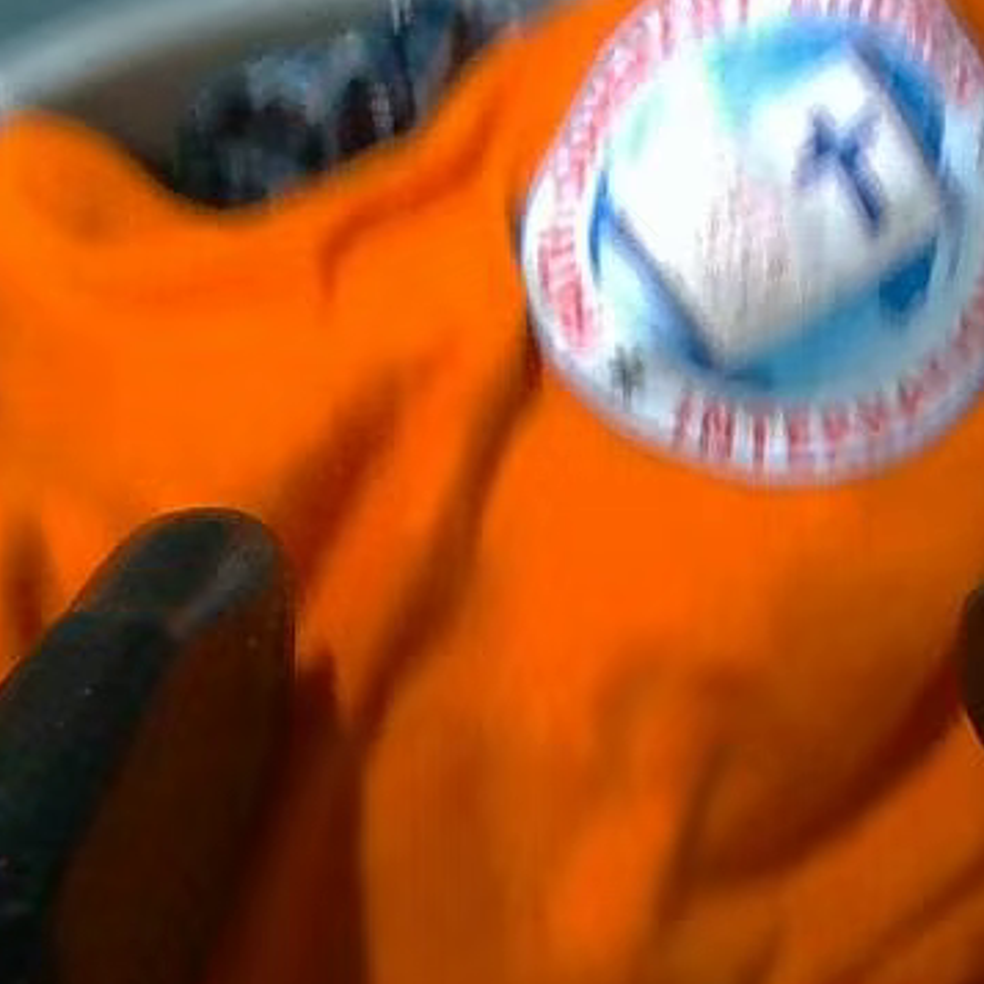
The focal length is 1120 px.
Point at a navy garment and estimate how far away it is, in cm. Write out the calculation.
Position in the image: (285, 117)
Endpoints: (170, 172), (515, 6)
Size in pixels = sqrt((515 - 170)^2 + (172 - 6)^2) = 383 px
True size ≈ 7.6 cm
Distance = focal length * true size / size in pixels = 1120 * 7.6 / 383 = 22.2 cm
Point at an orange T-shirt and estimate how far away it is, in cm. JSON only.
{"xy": [654, 880], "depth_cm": 10.8}
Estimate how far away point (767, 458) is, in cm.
13.5
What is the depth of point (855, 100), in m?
0.140
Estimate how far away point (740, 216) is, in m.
0.139
